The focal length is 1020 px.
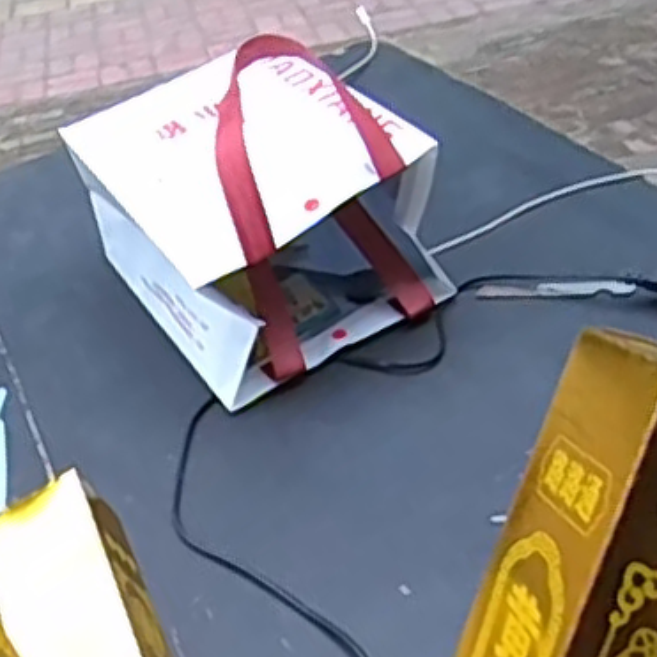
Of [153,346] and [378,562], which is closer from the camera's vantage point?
[378,562]

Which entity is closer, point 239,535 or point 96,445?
point 239,535

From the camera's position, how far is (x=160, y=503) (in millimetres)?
678

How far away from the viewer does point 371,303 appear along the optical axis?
0.799 m

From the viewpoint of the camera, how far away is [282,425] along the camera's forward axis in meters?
0.720

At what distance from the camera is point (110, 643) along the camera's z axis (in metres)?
0.357

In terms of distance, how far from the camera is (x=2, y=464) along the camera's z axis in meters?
0.724

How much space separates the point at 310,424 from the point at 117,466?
13.6 centimetres

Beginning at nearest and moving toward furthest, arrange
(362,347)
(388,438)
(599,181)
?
(388,438)
(362,347)
(599,181)

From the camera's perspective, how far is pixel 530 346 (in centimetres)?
74.3

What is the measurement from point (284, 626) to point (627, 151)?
1.718 metres

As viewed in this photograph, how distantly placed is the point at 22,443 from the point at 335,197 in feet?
0.942

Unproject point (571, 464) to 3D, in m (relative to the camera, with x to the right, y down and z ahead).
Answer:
(0.054, 0.030, 0.238)

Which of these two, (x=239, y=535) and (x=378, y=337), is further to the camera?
(x=378, y=337)

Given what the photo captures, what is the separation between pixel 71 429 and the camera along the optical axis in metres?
0.745

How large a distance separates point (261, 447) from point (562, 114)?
6.123 feet

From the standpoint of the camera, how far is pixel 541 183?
0.893m

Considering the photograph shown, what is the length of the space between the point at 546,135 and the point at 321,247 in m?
0.239

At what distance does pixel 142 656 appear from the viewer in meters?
0.355

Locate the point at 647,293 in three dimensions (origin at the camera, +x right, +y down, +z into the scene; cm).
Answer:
(22.7, -2.6, 74.8)

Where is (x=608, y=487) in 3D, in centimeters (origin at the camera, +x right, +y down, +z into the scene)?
(5.8, 3.3, 22.3)

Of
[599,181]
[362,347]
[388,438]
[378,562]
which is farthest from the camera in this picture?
[599,181]

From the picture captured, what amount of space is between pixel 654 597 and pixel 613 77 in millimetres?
2490
